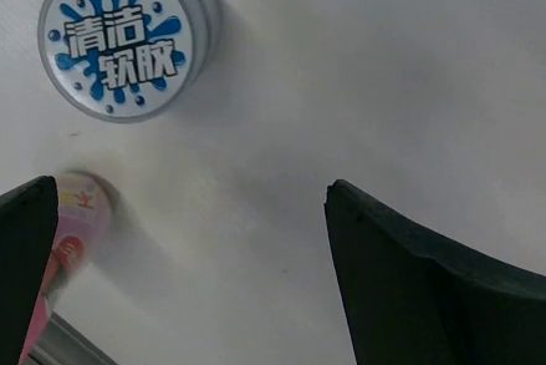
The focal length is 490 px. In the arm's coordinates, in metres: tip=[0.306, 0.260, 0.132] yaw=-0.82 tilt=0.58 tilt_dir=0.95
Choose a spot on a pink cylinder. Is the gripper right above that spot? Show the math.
Pink cylinder: pixel (75, 216)
Going straight down, the gripper lands at: (228, 97)
Offset right in the picture ~ -0.073 m
Offset up in the picture ~ -0.055 m
Picture right, in the arm's axes = (cos(yaw), sin(yaw)) = (cos(-0.82), sin(-0.82)) = (0.682, -0.731)
Picture up, in the arm's axes = (-sin(yaw), cos(yaw)) = (0.731, 0.682)
Move = offset right * picture right + offset up * picture up = -0.073 * (0.682, -0.731) + (-0.055) * (0.731, 0.682) = (-0.090, 0.016) m
Goal = tip + move = (0.306, 0.260) + (-0.090, 0.016) = (0.216, 0.276) m
Distance to move = sqrt((-0.090)**2 + 0.016**2) = 0.091 m
Lined up (within 0.02 m)? 0.091 >= 0.02, so no
